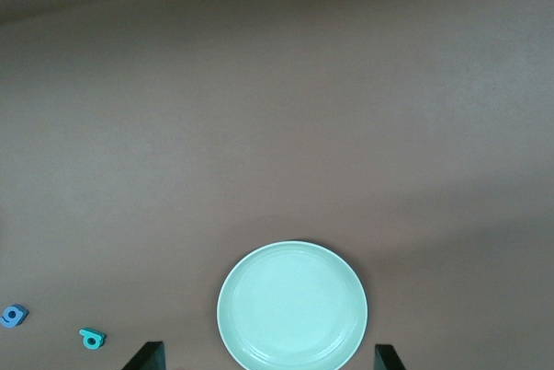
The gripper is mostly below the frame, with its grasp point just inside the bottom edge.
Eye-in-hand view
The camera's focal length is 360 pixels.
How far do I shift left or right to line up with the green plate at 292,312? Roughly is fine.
Right 0.01 m.
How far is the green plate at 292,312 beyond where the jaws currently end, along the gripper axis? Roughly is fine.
Approx. 0.31 m.
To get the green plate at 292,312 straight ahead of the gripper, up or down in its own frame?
Down.
